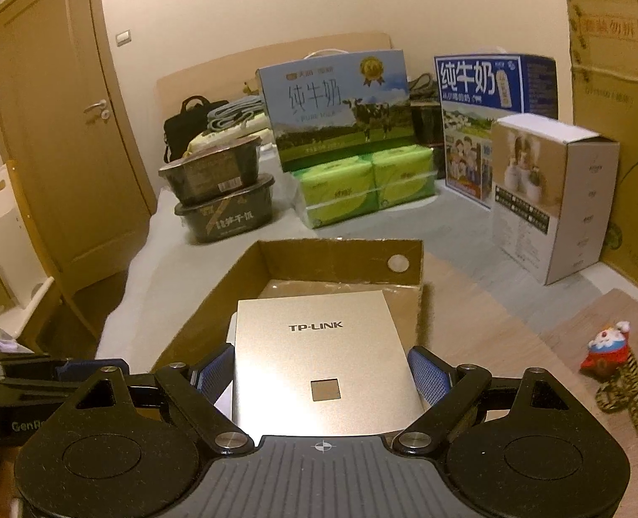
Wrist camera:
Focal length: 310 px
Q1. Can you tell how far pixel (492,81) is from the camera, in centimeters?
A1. 37.6 cm

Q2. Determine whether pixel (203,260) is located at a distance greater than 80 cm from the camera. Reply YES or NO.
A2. NO

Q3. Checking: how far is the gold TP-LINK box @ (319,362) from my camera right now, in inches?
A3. 5.1 in

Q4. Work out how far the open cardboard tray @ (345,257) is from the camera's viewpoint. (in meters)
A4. 0.382 m

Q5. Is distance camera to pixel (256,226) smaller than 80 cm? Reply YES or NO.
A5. YES

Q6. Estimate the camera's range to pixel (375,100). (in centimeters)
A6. 52.8 cm

